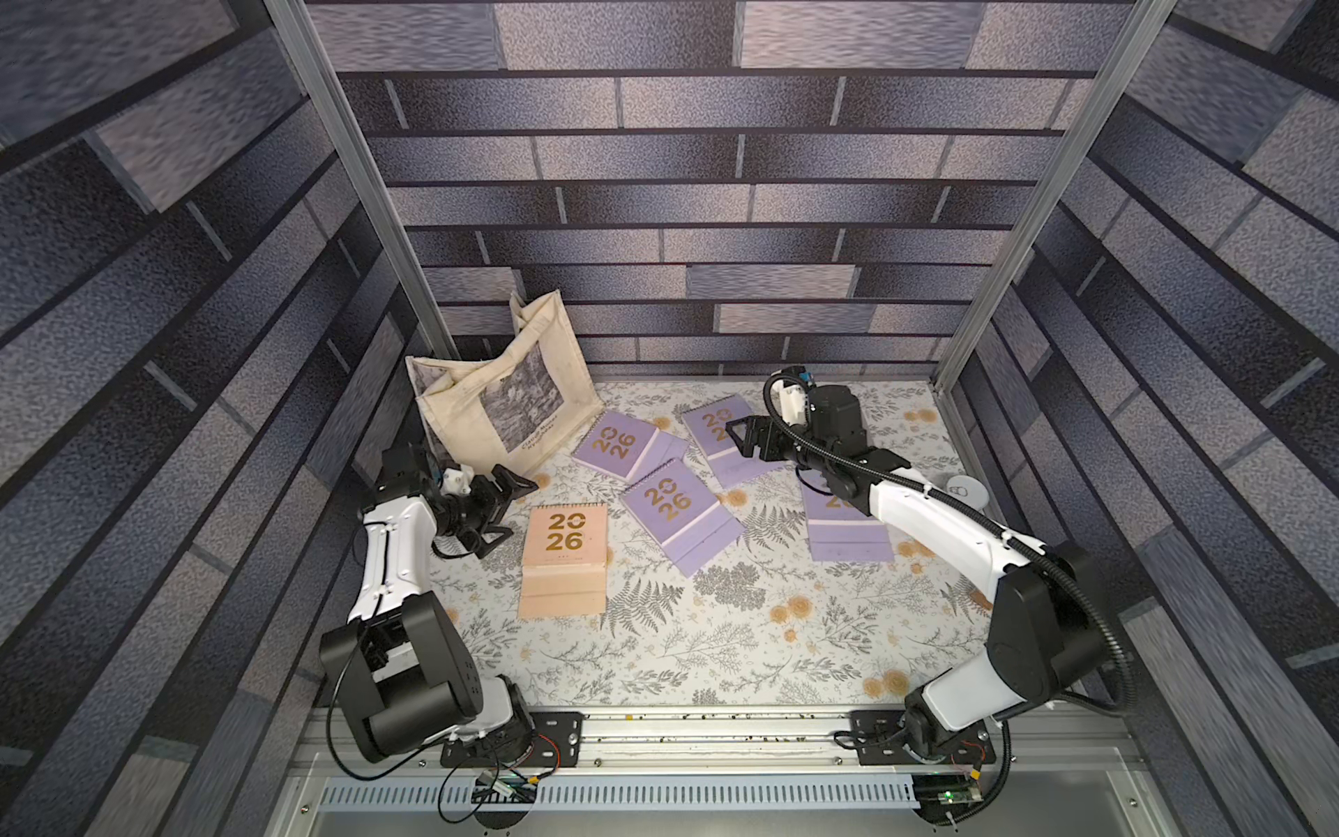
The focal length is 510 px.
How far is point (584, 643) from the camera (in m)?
0.85
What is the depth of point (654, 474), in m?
1.05
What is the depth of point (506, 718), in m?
0.64
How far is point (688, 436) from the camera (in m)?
1.12
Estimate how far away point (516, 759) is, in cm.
71.4
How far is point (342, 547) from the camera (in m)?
0.84
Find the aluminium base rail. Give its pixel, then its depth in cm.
(576, 754), 74.4 cm
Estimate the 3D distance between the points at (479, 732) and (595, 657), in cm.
26.7
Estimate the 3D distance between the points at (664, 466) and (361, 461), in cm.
55.7
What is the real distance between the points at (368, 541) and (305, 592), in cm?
35.1
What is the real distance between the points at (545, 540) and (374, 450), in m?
0.36
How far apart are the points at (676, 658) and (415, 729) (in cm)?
47.5
